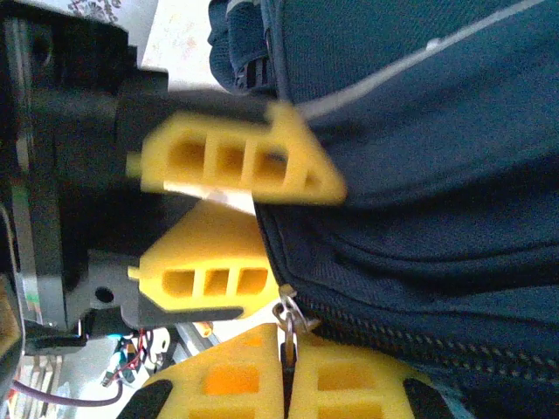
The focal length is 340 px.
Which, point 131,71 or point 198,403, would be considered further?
point 131,71

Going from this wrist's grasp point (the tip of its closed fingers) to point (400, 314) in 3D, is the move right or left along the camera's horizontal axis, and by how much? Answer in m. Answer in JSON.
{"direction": "right", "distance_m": 0.026}

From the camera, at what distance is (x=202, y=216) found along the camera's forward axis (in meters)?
0.14

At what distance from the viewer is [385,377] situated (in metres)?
0.06

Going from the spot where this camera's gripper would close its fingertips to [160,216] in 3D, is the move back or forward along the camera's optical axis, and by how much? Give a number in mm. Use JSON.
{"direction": "forward", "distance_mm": 36}

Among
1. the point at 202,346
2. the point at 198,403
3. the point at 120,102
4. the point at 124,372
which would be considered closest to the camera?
the point at 198,403

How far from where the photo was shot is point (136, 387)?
42.8 cm

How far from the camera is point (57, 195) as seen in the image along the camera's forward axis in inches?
3.52

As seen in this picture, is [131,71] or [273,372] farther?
[131,71]

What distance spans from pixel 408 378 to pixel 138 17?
0.69 metres

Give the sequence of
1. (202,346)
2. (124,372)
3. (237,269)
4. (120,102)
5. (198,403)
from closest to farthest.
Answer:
(198,403), (120,102), (237,269), (202,346), (124,372)

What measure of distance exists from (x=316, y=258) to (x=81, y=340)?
37.7 cm

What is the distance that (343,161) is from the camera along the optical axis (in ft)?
0.37

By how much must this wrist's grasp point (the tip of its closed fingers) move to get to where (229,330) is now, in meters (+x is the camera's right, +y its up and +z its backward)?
(-0.047, -0.073, -0.222)

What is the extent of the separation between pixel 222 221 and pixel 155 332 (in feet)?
1.09

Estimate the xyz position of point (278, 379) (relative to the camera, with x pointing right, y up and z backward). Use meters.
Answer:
(0.000, -0.031, -0.064)

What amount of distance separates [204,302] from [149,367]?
358 mm

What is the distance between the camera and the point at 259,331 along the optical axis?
0.09 meters

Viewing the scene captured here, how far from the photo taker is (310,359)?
2.80 inches

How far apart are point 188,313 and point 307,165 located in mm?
62

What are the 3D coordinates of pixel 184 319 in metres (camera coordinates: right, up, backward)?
(-0.031, -0.035, -0.113)

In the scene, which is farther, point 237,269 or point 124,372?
point 124,372

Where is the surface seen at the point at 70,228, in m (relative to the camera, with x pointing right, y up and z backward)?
(-0.059, -0.004, -0.096)

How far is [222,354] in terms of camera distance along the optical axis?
73mm

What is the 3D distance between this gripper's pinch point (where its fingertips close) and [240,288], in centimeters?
2.7

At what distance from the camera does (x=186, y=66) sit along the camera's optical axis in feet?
1.45

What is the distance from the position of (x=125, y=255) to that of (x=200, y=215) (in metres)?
0.04
